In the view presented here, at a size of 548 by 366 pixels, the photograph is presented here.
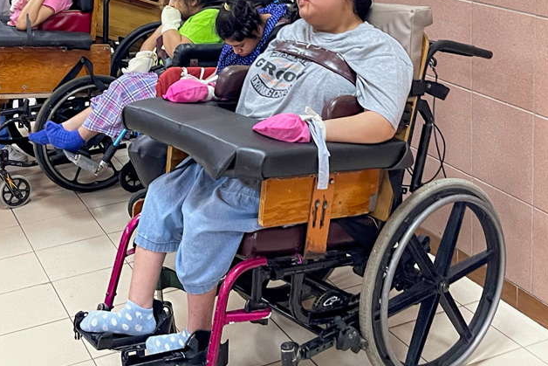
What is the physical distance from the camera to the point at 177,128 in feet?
6.61

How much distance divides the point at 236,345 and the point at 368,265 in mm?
670

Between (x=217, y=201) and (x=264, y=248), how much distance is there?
0.16 meters

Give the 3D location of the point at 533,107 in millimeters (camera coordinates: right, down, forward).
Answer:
(743, -218, 2414)

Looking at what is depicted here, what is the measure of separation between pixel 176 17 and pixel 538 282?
1.77 metres

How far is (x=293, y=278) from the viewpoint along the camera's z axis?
213 centimetres

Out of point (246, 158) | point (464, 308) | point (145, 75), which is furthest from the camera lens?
point (145, 75)

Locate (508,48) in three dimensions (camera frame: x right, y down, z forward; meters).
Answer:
(0.69, -0.39, 2.46)

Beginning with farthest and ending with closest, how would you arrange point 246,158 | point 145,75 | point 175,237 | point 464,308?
point 145,75, point 464,308, point 175,237, point 246,158

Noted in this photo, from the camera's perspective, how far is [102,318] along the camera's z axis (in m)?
2.10

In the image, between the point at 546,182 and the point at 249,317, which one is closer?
the point at 249,317

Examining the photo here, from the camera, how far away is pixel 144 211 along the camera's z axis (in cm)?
218

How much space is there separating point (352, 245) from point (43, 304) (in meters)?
1.20

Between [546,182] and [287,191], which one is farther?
[546,182]

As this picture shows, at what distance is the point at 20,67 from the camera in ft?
11.3

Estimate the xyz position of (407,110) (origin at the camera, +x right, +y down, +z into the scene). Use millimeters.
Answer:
(344, -186, 2165)

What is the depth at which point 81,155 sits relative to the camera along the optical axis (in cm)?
335

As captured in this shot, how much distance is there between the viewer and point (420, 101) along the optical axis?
2.19 m

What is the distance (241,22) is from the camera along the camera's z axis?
103 inches

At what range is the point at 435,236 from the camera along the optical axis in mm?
2989

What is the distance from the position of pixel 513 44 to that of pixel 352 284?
0.98m

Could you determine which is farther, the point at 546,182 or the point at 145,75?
the point at 145,75

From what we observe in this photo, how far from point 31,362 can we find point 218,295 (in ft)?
2.72
